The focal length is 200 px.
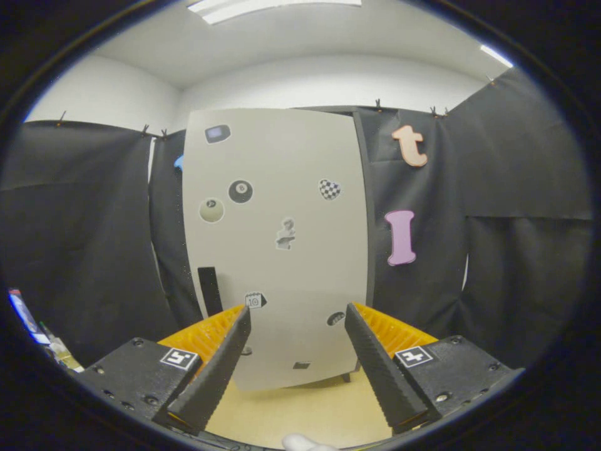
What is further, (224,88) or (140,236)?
(224,88)

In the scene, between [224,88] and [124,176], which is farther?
[224,88]

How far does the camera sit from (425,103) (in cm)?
90.5

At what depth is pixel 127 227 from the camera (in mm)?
772

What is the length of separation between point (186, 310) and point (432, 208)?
143.0 cm

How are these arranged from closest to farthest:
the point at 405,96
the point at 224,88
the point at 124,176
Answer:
the point at 124,176 → the point at 405,96 → the point at 224,88

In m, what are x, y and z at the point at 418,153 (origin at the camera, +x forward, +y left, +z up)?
(0.865, -0.604, 0.424)

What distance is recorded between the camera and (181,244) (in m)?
0.924

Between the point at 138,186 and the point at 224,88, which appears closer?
the point at 138,186

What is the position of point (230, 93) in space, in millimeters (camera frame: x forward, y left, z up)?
(1138, 499, 1127)

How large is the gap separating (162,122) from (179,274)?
129.4cm

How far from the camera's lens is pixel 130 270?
0.748 metres

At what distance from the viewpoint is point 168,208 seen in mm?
938

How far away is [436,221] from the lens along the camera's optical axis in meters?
0.871

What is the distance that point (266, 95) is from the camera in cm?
108.8

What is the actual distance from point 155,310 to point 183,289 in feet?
0.782

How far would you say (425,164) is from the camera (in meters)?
0.863

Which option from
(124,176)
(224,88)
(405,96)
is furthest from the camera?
(224,88)

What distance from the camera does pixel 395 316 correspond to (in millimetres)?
915

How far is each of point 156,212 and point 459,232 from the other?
1.632m

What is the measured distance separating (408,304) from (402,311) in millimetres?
57

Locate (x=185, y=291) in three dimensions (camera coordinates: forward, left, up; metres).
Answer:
(0.908, 0.603, -0.395)

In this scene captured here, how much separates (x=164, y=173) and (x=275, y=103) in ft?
2.718
